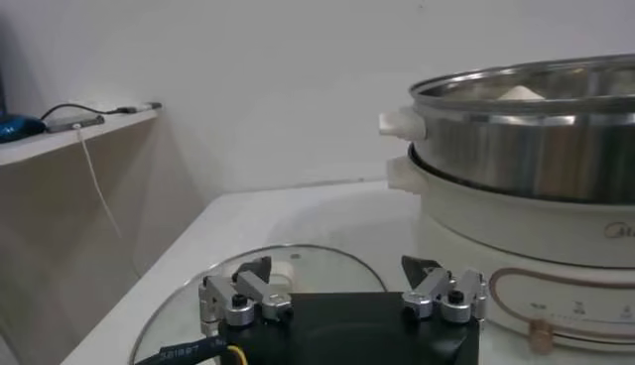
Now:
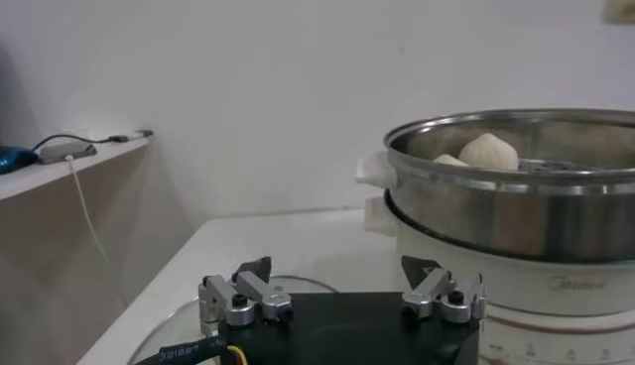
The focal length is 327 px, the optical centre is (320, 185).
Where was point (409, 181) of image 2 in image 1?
[439, 128]
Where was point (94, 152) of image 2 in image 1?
[103, 121]
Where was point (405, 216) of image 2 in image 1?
[434, 169]
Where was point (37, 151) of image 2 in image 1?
[44, 120]
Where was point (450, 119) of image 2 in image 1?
[480, 74]
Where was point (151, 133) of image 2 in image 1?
[159, 105]
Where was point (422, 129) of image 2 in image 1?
[448, 85]
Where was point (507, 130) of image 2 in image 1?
[540, 85]
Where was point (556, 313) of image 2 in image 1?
[608, 266]
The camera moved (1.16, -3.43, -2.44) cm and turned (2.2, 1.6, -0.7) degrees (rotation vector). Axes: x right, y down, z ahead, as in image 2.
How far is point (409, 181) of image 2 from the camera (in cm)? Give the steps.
In image 1: (439, 128)
Lens distortion: small
With the camera's turn undone = (439, 128) rotated by (-2.2, -1.6, 0.7) degrees = (429, 143)
Shift in y = 143 - 181 = -38 px
Pixels from centre = 143 - 185 = -42 px
Depth = (focal length · move down - pixels from centre · move ahead) / shift = (327 · (-3.43) - (-42) · (-2.44)) / (-38) = (-1121.61 - 102.48) / (-38) = -1224.09 / (-38) = 32.2 cm
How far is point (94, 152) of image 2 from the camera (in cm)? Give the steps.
In image 1: (103, 121)
Lens distortion: small
With the camera's turn undone = (103, 121) rotated by (-2.2, -1.6, 0.7) degrees = (92, 130)
Shift in y = 130 - 152 = -22 px
Pixels from centre = 130 - 185 = -55 px
Depth = (focal length · move down - pixels from centre · move ahead) / shift = (327 · (-3.43) - (-55) · (-2.44)) / (-22) = (-1121.61 - 134.2) / (-22) = -1255.81 / (-22) = 57.1 cm
